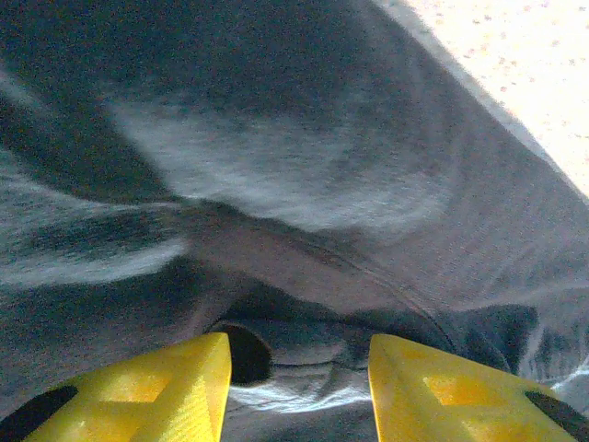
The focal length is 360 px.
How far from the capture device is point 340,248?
0.12 meters

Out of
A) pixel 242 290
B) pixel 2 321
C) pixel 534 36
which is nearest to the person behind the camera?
pixel 2 321

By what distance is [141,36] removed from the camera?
7.1 cm

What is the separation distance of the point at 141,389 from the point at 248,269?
0.04m

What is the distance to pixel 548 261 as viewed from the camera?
19.5 centimetres

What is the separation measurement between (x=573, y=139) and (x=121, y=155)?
0.660 feet

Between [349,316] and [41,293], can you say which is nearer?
[41,293]

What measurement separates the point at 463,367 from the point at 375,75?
77 mm

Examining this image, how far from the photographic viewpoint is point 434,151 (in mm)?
120

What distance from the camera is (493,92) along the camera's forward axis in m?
0.14

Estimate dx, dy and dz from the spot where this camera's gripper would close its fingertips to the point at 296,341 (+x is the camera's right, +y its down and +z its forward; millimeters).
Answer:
(-1, 4, 19)

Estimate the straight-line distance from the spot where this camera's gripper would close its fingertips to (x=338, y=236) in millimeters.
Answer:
37

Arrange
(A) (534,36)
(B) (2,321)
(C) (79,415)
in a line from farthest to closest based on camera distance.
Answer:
1. (A) (534,36)
2. (B) (2,321)
3. (C) (79,415)

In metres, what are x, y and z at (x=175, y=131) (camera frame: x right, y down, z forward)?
(-0.027, -0.020, 0.081)

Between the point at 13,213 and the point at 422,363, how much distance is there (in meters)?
0.09

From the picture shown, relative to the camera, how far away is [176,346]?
0.08 metres

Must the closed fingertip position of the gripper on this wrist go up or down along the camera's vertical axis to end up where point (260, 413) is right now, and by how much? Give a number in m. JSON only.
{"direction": "down", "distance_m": 0.031}

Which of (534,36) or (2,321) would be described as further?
(534,36)

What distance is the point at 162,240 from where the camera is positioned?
0.09 metres

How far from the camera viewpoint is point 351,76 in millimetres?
96

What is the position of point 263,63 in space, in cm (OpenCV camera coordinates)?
(-0.7, -3.7, 8.3)

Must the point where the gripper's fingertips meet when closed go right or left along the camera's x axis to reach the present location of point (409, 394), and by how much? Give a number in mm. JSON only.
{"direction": "right", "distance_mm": 19}

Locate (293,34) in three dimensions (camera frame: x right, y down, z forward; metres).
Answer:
(0.000, -0.044, 0.085)

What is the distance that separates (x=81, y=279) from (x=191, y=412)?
44 mm

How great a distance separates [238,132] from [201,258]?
0.119 feet

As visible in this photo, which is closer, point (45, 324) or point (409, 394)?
point (409, 394)

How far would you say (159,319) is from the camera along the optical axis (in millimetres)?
98
